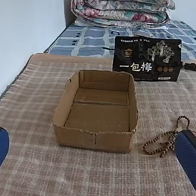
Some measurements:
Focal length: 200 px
Question: Quick check: width of the black snack bag near (146, 60) (m)? Digits only.
Answer: 0.15

Question: Tell me the distance between the camera and the black snack bag near (146, 60). I need it in m. Digits only.
Answer: 0.65

Question: From this vantage point, how far off is the empty open cardboard box near (95, 118) (m)? Digits only.
Answer: 0.49

